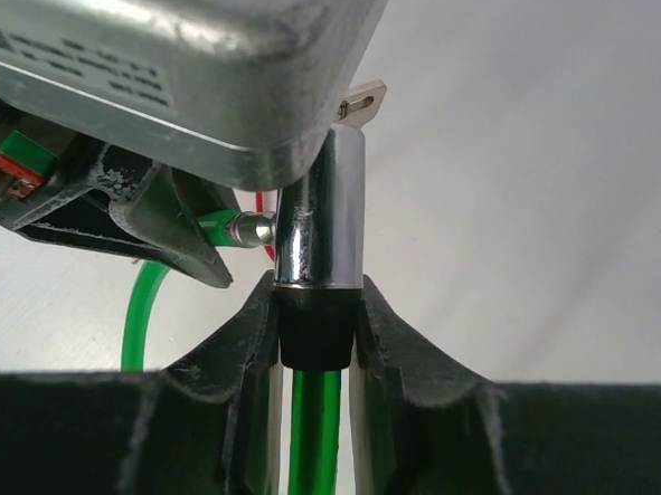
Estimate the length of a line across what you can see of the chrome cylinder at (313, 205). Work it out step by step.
Actual span ≈ 2.1 cm
Opposite edges: (278, 205), (364, 207)
Span in pixels = sqrt((364 - 278)^2 + (207 - 205)^2) = 86 px
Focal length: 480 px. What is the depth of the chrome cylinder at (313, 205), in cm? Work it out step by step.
Distance from the camera = focal length * actual span / span in pixels = 480 * 2.1 / 86 = 11.7 cm
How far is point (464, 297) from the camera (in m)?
0.342
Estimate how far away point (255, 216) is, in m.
0.145
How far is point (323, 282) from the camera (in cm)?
11.2
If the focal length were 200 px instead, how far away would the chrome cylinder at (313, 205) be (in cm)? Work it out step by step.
Distance from the camera = focal length * actual span / span in pixels = 200 * 2.1 / 86 = 4.9 cm
